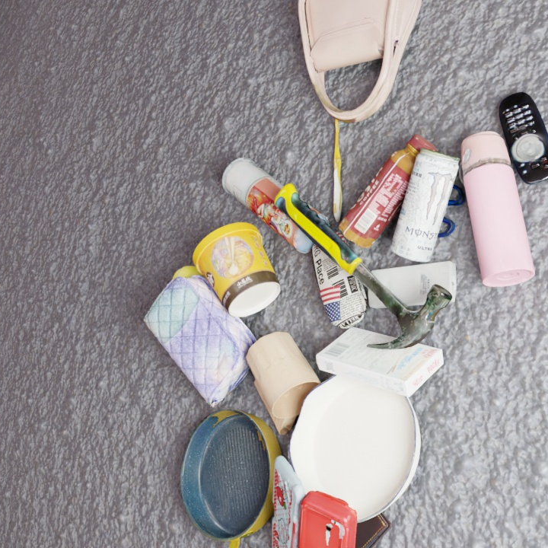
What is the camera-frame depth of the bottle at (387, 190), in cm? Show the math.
Edge pixels: (427, 140), (350, 241)
Physical size parallel to the image plane ≈ 18.2 cm
Size in pixels = √((427 − 350)² + (241 − 140)²) = 127 px
Focal length ≈ 700 px
Distance = focal length × physical size ÷ size in pixels = 700 × 18.2 ÷ 127 = 100.3 cm
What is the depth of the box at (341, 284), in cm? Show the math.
Edge pixels: (316, 245), (344, 329)
Physical size parallel to the image plane ≈ 13.1 cm
Size in pixels = √((344 − 316)² + (329 − 245)²) = 89 px
Distance = focal length × physical size ÷ size in pixels = 700 × 13.1 ÷ 89 = 103.0 cm
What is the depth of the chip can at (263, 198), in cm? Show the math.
Edge pixels: (224, 170), (312, 244)
Physical size parallel to the image plane ≈ 18.8 cm
Size in pixels = √((312 − 224)² + (244 − 170)²) = 115 px
Distance = focal length × physical size ÷ size in pixels = 700 × 18.8 ÷ 115 = 114.4 cm
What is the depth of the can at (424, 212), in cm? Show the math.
Edge pixels: (440, 153), (409, 260)
Physical size parallel to the image plane ≈ 15.1 cm
Size in pixels = √((440 − 409)² + (260 − 153)²) = 111 px
Distance = focal length × physical size ÷ size in pixels = 700 × 15.1 ÷ 111 = 95.2 cm
